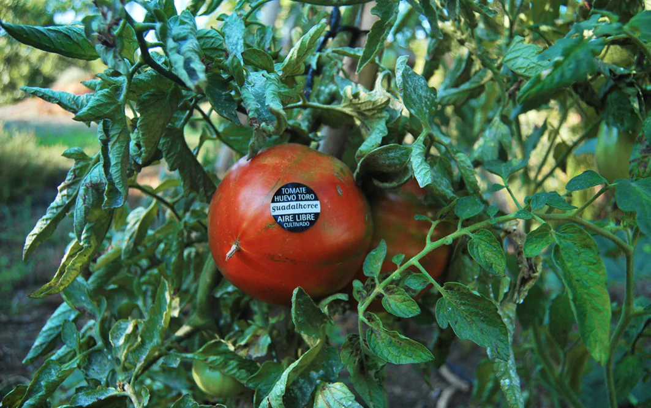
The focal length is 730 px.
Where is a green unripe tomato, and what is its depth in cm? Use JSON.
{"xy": [613, 152], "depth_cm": 61.2}
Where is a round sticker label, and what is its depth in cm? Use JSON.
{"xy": [296, 207], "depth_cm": 52.5}
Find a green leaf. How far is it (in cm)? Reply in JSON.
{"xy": [585, 286], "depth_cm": 46.6}
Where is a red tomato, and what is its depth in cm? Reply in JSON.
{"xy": [289, 224], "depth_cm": 52.2}
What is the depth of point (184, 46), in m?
0.432
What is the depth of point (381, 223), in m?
0.587
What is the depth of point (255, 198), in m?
0.529
